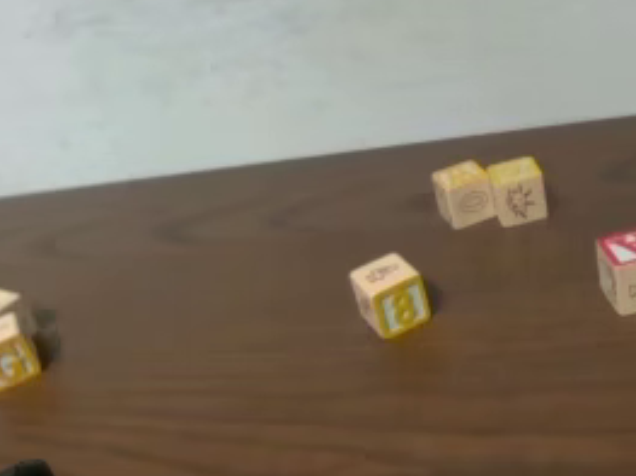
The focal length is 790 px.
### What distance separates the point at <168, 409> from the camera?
around 0.418 meters

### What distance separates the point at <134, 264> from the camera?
around 0.576 meters

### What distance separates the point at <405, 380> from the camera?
around 0.384 meters

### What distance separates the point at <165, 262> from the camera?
around 0.567 meters

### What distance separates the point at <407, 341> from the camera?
around 0.410 meters

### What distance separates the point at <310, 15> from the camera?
around 0.590 meters

